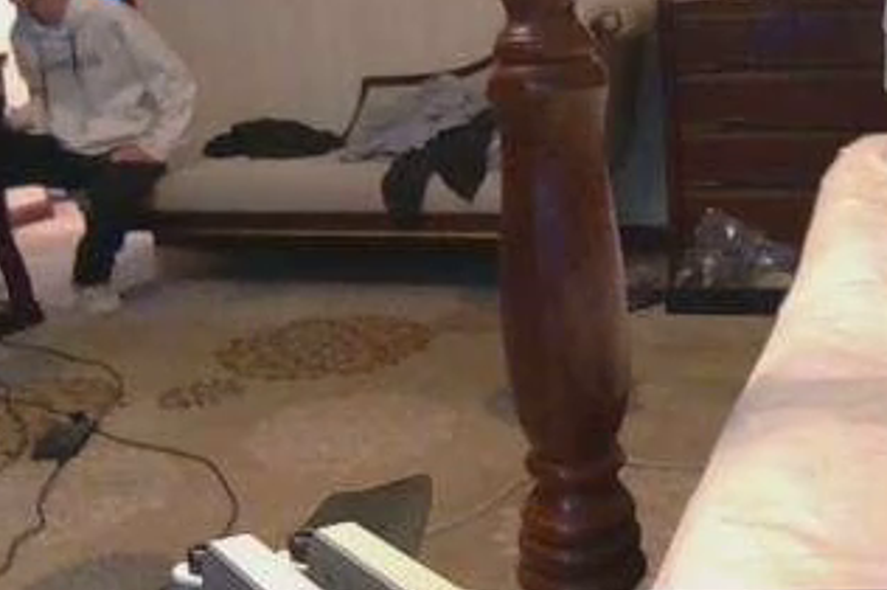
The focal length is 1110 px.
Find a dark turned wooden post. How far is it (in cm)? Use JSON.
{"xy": [562, 251], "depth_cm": 81.2}
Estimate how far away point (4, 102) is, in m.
3.296
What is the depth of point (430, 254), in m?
3.808
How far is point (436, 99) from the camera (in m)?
3.814
